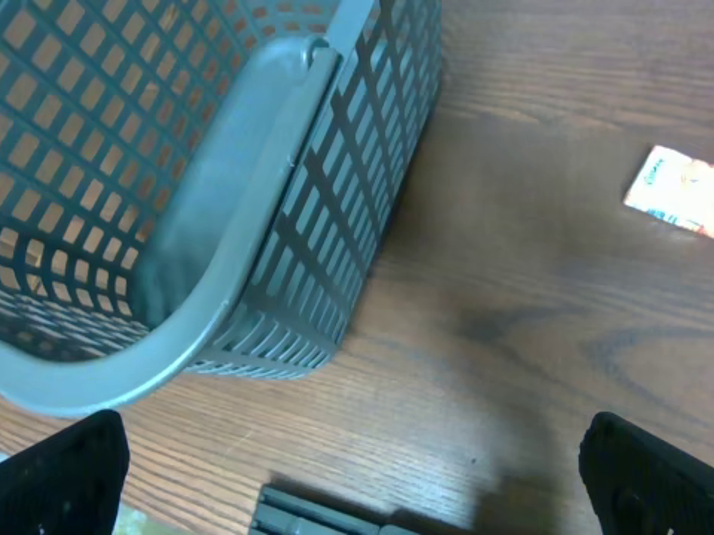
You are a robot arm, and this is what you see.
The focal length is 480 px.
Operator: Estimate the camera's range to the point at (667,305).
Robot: 15.3 inches
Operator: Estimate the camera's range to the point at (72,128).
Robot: 15.1 inches
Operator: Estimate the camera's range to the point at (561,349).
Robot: 15.6 inches
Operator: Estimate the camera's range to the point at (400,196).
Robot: 18.8 inches
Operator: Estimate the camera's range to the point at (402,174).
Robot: 17.1 inches
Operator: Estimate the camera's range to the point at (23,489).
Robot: 2.8 inches
